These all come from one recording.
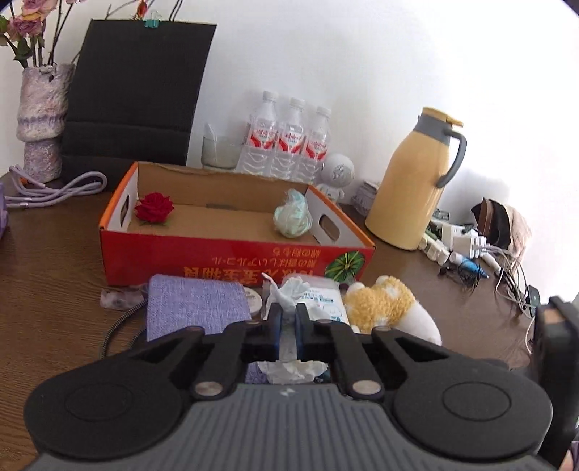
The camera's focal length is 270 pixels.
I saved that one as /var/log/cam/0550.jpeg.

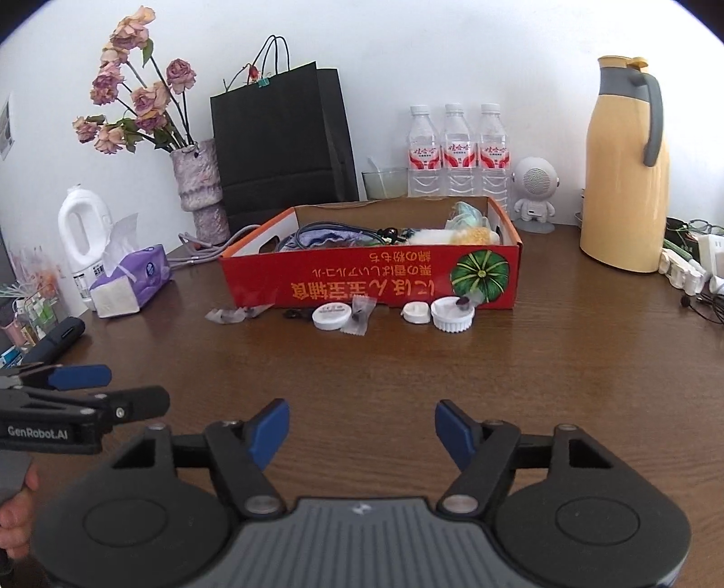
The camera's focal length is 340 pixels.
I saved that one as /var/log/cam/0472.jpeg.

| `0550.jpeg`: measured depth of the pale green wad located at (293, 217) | 17 inches |
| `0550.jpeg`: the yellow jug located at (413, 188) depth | 20 inches |
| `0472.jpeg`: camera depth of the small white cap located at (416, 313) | 13 inches |
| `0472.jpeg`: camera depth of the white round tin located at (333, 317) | 13 inches |
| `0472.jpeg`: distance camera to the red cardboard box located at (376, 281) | 13 inches |
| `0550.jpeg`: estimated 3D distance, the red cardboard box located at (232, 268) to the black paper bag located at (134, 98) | 14 inches |
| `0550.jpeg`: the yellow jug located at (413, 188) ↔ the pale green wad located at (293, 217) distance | 11 inches |
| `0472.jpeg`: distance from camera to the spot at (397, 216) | 20 inches |
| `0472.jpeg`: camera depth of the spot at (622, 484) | 2 inches |
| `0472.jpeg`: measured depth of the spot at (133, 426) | 10 inches |
